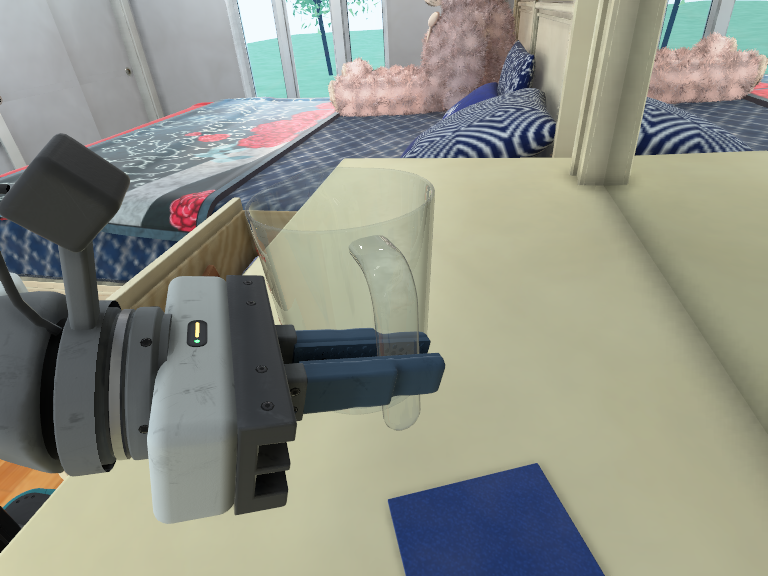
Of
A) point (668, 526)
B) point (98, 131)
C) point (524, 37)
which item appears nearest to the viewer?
point (668, 526)

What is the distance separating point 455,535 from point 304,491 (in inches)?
4.56

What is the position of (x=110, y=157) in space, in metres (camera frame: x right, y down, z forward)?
(-1.186, -0.566, 1.893)

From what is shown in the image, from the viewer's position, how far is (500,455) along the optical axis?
1.145 feet

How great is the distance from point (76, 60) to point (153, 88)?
0.631 m

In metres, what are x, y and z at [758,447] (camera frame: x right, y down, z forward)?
(0.293, 0.125, 0.342)

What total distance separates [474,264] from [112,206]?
1.690ft

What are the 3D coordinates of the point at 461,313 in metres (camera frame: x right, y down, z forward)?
(0.091, 0.030, 0.511)

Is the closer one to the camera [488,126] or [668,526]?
[668,526]

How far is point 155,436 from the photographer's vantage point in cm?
14.0

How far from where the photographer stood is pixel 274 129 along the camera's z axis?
2218 mm

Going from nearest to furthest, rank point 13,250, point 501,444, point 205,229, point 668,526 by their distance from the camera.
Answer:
point 668,526, point 501,444, point 205,229, point 13,250

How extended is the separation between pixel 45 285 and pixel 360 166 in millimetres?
1397

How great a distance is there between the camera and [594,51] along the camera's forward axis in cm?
75.7

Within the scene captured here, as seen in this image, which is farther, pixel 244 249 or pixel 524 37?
pixel 524 37

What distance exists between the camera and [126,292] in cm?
75.6

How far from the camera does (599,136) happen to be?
77.8 cm

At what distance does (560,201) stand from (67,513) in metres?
0.775

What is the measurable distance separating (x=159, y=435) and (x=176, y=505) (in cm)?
3.2

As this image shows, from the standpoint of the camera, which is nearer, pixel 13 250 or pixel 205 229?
pixel 205 229

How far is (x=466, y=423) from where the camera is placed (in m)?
0.377

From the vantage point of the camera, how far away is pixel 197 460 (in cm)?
14.6

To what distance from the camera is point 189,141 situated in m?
2.075
